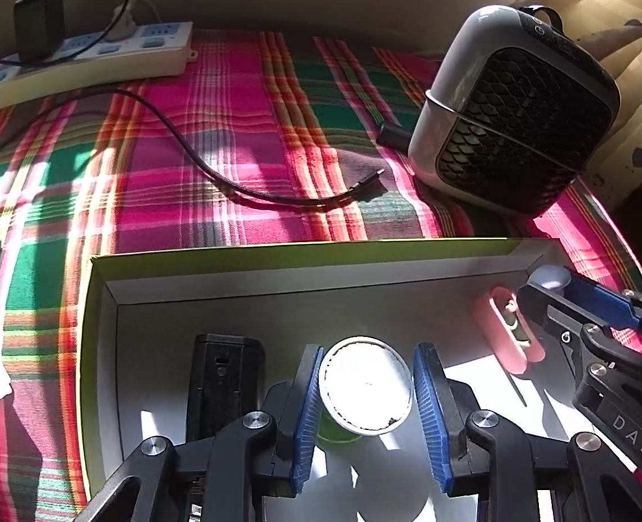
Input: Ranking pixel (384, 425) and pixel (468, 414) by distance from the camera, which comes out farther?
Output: pixel (384, 425)
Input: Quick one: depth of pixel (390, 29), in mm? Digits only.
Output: 395
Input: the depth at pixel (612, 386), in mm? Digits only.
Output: 81
